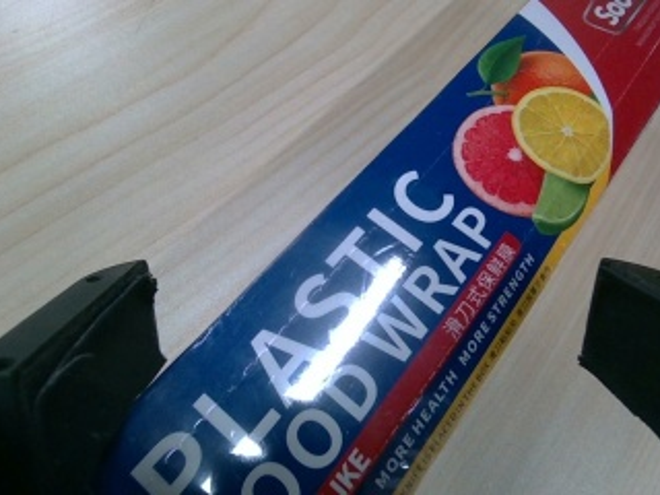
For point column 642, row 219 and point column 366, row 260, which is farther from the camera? point column 642, row 219
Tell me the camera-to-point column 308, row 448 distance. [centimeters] 7.9
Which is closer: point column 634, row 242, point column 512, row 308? point column 512, row 308
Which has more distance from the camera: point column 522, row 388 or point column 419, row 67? point column 419, row 67
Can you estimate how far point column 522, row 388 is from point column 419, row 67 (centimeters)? 13.3
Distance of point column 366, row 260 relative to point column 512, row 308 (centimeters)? 3.4
